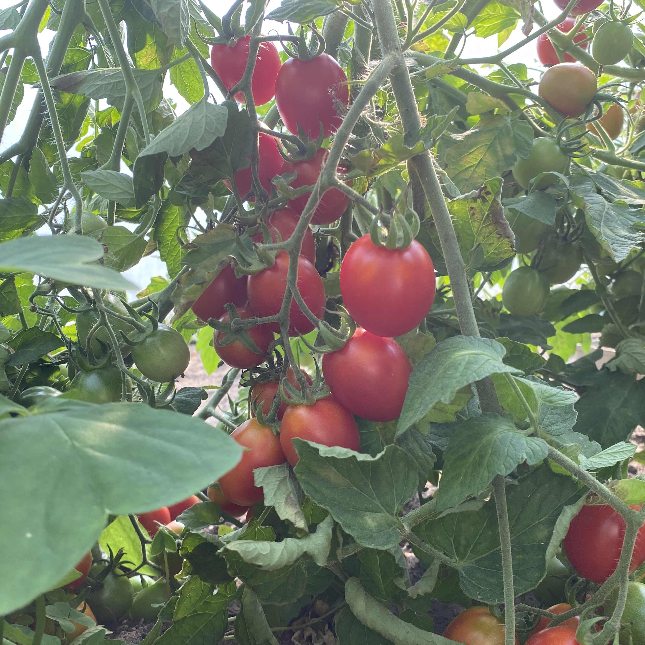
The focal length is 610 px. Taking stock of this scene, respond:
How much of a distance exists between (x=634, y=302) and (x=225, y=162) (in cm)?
62

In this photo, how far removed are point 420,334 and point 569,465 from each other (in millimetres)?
142

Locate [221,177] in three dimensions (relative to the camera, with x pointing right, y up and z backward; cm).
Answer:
(-8, 12, -49)

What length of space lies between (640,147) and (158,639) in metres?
0.76

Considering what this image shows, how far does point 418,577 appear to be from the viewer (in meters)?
0.70

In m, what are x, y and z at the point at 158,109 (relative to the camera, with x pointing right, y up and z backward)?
(-0.17, 0.23, -0.66)

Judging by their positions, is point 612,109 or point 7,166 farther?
point 612,109

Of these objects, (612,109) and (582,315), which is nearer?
(612,109)

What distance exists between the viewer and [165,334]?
51cm

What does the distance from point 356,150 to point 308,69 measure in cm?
7

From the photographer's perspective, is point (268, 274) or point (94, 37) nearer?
point (268, 274)

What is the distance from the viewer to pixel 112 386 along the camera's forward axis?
0.50 metres

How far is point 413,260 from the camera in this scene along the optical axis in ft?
1.30

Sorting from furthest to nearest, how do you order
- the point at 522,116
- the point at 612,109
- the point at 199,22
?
the point at 612,109
the point at 522,116
the point at 199,22

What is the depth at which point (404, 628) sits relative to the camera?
447mm

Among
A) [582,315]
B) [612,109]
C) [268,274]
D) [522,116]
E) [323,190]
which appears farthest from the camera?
[582,315]

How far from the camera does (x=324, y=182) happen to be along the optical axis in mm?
367

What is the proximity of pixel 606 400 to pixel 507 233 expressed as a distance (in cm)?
34

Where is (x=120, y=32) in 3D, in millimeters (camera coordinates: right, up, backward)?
(-188, 269, -575)

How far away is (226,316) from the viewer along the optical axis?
0.49 metres

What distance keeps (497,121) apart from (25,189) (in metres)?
0.46

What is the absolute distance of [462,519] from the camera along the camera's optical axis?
45cm

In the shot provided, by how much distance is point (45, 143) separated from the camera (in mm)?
688
